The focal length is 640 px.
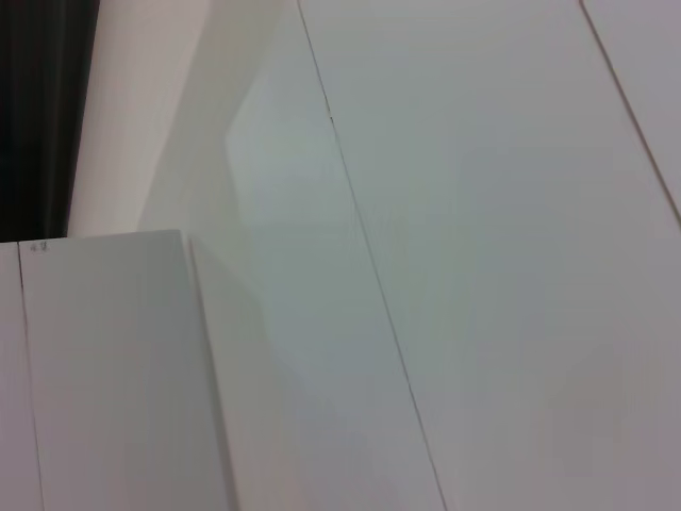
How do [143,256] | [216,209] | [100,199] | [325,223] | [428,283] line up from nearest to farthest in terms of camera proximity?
[428,283], [325,223], [216,209], [143,256], [100,199]

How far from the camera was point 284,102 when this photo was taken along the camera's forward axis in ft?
3.228

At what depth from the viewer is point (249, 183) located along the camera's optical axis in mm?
1155

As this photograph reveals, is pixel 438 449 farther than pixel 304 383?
No

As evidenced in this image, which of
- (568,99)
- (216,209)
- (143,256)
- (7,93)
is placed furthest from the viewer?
(7,93)

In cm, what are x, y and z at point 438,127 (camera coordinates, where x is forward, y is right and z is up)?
(65.6, 9.3, 13.3)

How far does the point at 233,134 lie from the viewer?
1208 millimetres

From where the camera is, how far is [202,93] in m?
1.375

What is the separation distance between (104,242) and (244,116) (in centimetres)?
64.3

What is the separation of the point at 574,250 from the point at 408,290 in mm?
239

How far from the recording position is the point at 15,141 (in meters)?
4.175

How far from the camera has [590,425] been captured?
52.5 centimetres

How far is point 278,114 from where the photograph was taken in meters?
1.008

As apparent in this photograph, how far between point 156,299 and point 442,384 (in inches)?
41.25

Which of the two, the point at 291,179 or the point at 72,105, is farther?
the point at 72,105

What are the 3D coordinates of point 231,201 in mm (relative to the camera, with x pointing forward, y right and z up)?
(1255, -227, 111)

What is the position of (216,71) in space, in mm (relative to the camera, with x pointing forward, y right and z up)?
(1277, -259, 368)

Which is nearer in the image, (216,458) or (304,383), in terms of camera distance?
(304,383)

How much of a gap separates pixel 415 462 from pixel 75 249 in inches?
44.63

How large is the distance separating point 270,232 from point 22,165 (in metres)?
3.856

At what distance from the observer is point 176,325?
1.556 meters

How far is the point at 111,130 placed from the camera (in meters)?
2.455

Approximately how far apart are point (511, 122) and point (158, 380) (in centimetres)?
116.3
